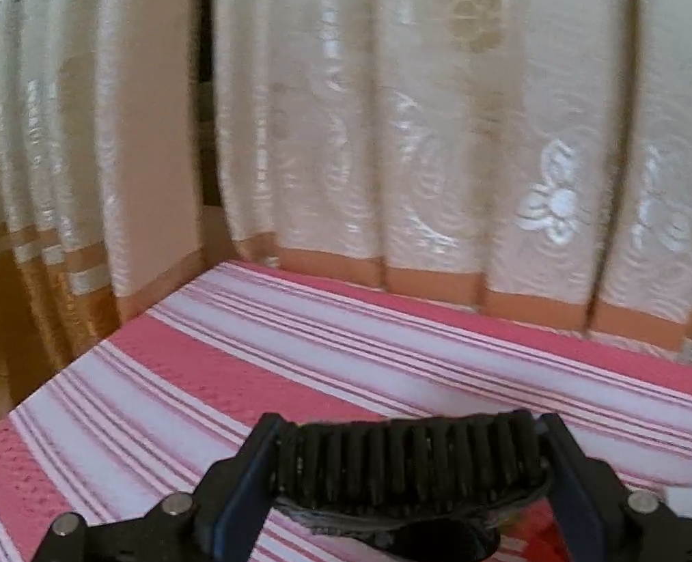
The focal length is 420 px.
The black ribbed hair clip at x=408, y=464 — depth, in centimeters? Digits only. 9.3
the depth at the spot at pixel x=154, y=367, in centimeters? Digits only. 30.9
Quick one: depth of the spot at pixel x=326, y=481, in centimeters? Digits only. 9.2
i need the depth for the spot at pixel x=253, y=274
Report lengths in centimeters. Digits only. 44.8
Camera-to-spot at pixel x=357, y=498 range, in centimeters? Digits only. 8.8
